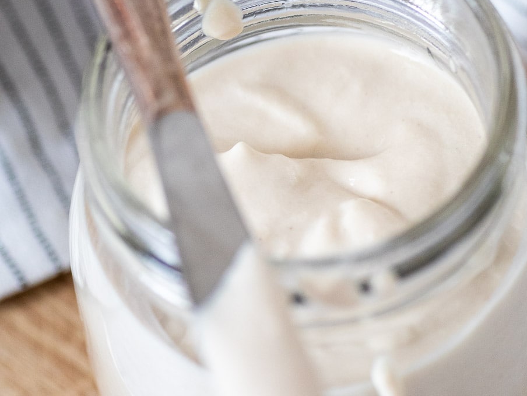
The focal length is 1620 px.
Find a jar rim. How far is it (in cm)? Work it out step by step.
Pixel: (396, 246)
Edges: (78, 135), (526, 107)
Size in pixels = √((526 − 78)² + (135 − 107)²) = 449 px
Actual size ≈ 7.2 cm
Distance = focal length × actual size / size in pixels = 1620 × 7.2 / 449 = 26.0 cm
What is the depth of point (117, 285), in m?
0.279
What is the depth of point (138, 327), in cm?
27.3
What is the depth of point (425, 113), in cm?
29.9
